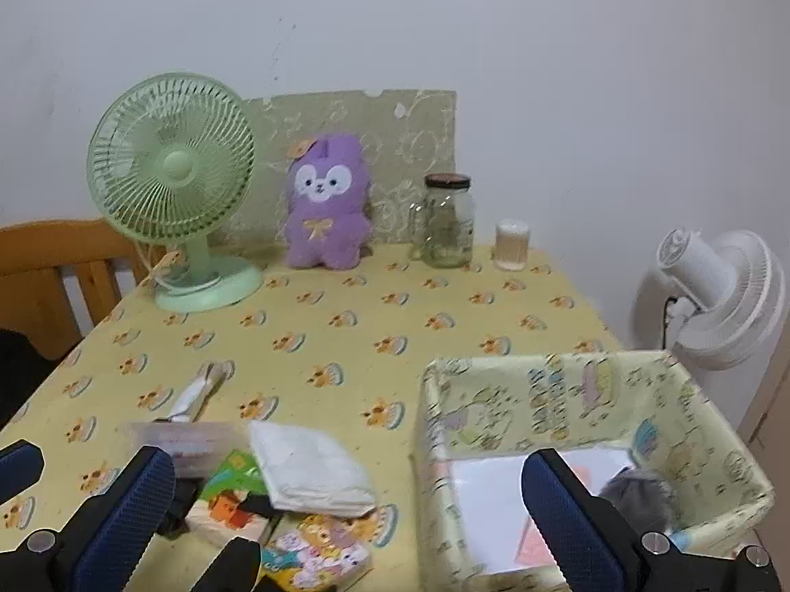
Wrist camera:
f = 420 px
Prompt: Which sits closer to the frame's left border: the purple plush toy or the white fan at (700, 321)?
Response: The purple plush toy

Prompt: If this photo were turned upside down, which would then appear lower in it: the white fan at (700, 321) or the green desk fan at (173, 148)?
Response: The green desk fan

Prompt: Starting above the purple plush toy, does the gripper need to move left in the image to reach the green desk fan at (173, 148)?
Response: Yes

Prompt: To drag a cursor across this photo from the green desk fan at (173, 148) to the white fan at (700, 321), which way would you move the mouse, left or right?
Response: Right

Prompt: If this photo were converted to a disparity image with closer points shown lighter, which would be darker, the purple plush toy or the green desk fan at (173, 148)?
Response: The purple plush toy

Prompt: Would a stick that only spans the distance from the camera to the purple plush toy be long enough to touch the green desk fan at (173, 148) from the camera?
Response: Yes

